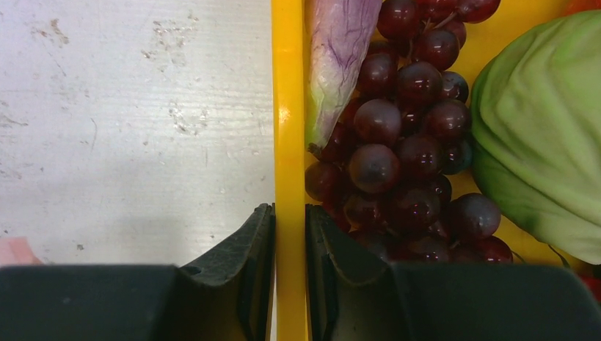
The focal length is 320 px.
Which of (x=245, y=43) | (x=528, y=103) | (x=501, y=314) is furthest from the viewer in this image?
(x=245, y=43)

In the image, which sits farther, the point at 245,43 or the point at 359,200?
the point at 245,43

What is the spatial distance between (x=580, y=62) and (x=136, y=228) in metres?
0.224

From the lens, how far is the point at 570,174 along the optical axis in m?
0.112

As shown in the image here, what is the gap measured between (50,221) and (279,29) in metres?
0.181

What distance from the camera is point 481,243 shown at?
0.145 metres

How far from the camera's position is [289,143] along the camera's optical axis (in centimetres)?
12.3

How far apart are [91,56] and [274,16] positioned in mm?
129

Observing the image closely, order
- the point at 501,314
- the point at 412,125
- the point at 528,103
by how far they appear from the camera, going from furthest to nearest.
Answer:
the point at 412,125 → the point at 528,103 → the point at 501,314

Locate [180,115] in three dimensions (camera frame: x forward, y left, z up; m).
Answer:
(0.187, 0.071, 0.033)

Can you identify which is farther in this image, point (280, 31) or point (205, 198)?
point (205, 198)

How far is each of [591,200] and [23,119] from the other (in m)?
0.279

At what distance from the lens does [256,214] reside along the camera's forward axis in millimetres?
125

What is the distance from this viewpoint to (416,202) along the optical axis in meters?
0.132

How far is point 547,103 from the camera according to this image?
4.47 inches

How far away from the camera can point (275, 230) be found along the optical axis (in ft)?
0.397

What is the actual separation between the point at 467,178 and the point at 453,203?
0.037m

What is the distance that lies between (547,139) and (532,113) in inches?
0.42

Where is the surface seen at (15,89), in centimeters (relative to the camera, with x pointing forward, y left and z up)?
(18.3, 16.9, 4.8)

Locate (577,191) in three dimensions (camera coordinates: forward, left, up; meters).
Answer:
(0.112, -0.097, -0.007)

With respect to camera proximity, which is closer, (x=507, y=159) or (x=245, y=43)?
(x=507, y=159)

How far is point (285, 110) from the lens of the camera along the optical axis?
0.122 metres

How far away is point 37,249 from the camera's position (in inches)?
7.50
